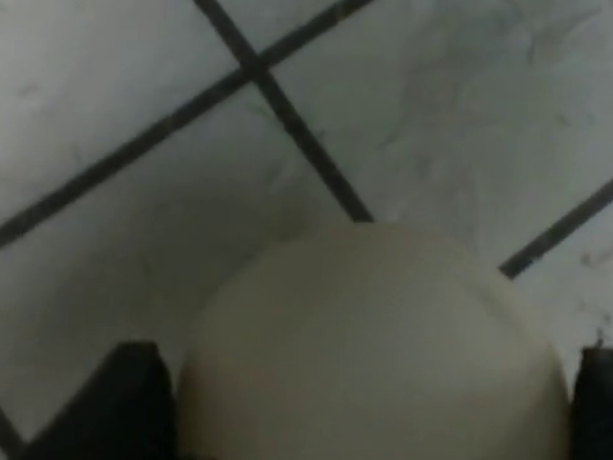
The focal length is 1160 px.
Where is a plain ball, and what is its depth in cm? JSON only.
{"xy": [373, 399], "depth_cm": 10.5}
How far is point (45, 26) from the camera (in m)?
0.149
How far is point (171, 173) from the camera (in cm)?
14.7
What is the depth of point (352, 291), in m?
0.111
